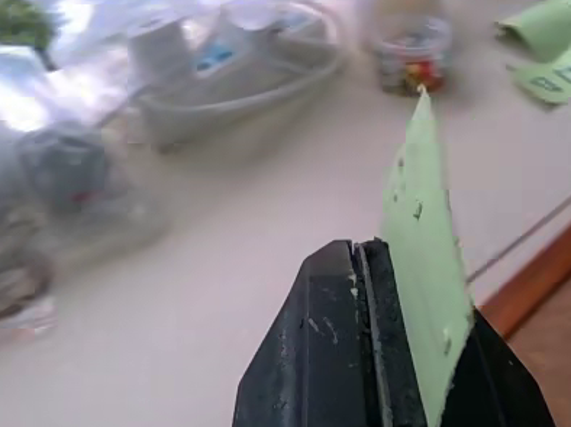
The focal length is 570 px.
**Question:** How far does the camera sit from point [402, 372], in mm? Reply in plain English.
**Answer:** Point [402, 372] lies at roughly 63 mm from the camera.

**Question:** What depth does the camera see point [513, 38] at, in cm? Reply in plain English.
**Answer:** Relative to the camera, point [513, 38] sits at a depth of 44.7 cm.

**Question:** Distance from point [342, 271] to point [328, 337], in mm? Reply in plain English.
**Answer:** From point [328, 337] to point [342, 271] it is 13 mm.

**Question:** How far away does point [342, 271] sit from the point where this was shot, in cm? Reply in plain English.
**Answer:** The camera sees point [342, 271] at a depth of 7.7 cm.

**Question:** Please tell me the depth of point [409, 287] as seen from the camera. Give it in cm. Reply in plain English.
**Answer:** The z-distance from the camera to point [409, 287] is 6.9 cm.

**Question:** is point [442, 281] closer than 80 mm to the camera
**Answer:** Yep.

